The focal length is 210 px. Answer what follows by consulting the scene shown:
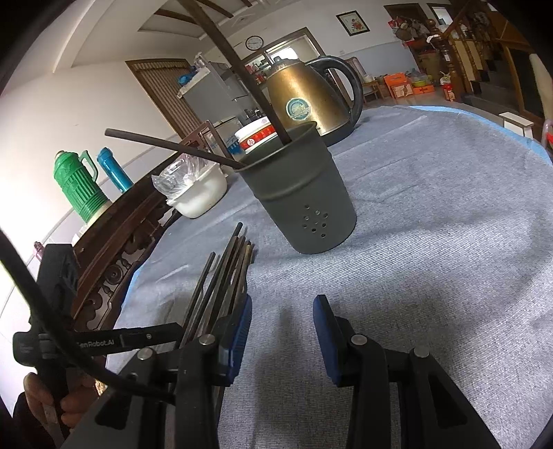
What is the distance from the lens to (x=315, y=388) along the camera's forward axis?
0.11 metres

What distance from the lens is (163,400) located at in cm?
4.7

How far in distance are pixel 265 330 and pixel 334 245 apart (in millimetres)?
94

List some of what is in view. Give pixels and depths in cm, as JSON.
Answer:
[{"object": "loose chopsticks", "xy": [224, 276], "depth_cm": 23.0}]

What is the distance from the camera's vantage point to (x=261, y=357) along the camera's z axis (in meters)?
0.14

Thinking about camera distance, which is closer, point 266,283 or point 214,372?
point 214,372

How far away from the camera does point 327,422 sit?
8.7 centimetres

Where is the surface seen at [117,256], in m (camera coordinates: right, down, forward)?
(-0.468, 0.037, 0.479)

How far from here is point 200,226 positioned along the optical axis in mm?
450

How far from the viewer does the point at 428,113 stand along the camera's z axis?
27.8cm

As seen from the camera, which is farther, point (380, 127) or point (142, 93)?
point (142, 93)

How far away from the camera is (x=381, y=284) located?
13.6cm

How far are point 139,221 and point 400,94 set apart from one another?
421.8 cm

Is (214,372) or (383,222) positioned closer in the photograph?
(214,372)

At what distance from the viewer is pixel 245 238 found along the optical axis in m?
0.28

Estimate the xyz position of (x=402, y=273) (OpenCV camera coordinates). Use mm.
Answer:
(86, 21, 131)

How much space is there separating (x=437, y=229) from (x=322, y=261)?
103mm

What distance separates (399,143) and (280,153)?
9.59 inches
